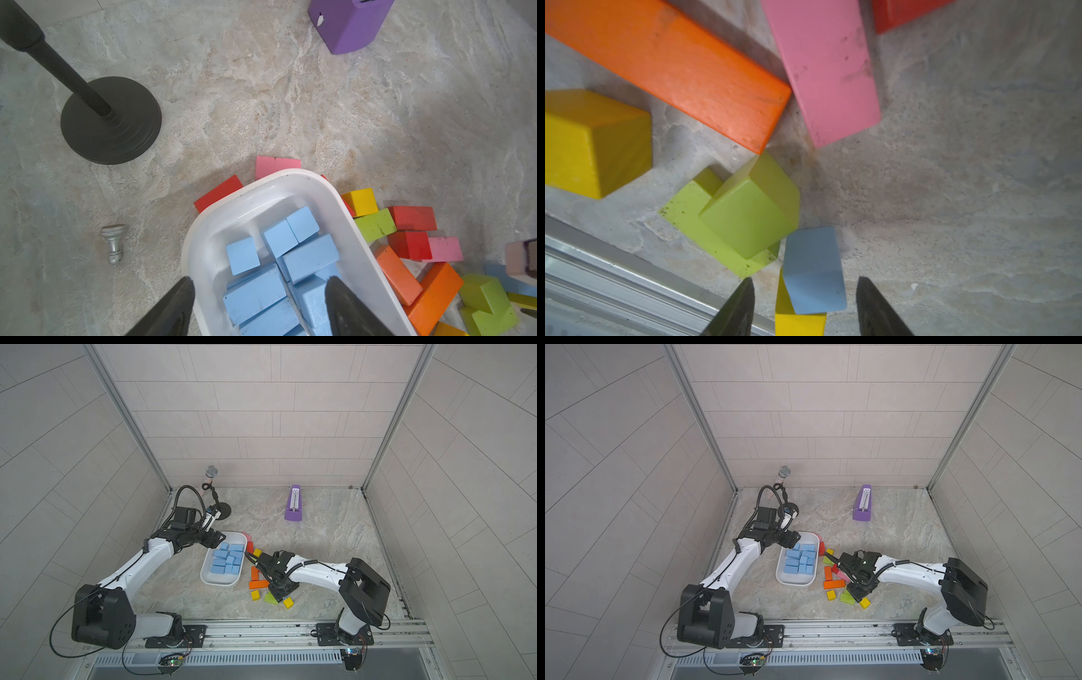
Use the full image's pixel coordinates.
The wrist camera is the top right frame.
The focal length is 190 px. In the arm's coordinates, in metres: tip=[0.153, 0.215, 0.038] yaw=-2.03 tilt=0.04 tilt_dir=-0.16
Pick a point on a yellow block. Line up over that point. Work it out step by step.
Yellow block: pixel (799, 322)
Spot straight below the gripper: (806, 285)
Gap right in the picture ~ -0.003 m
Gap up in the picture ~ -0.027 m
Picture right, in the arm's axes = (cos(yaw), sin(yaw)) = (cos(-2.03), sin(-2.03)) = (-0.443, -0.896)
Picture up, in the arm's axes = (-sin(yaw), cos(yaw)) = (0.896, -0.443)
Move = gap right * picture right + gap up * picture up = -0.003 * (-0.443, -0.896) + (-0.027) * (0.896, -0.443) = (-0.023, 0.015) m
New position = tip + move = (0.153, 0.215) + (-0.023, 0.015) = (0.130, 0.230) m
Distance to move = sqrt((-0.023)**2 + 0.015**2) = 0.027 m
Lined up before moving (within 0.02 m)? 0.027 >= 0.02, so no
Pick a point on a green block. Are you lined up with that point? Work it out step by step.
Green block: pixel (748, 215)
Spot straight below the gripper: (806, 285)
Gap right in the picture ~ -0.025 m
Gap up in the picture ~ 0.038 m
Picture right, in the arm's axes = (cos(yaw), sin(yaw)) = (cos(-2.03), sin(-2.03)) = (-0.443, -0.896)
Picture up, in the arm's axes = (-sin(yaw), cos(yaw)) = (0.896, -0.443)
Move = gap right * picture right + gap up * picture up = -0.025 * (-0.443, -0.896) + 0.038 * (0.896, -0.443) = (0.045, 0.006) m
New position = tip + move = (0.153, 0.215) + (0.045, 0.006) = (0.198, 0.221) m
Distance to move = sqrt(0.045**2 + 0.006**2) = 0.045 m
Lined up (within 0.02 m)? 0.045 >= 0.02, so no
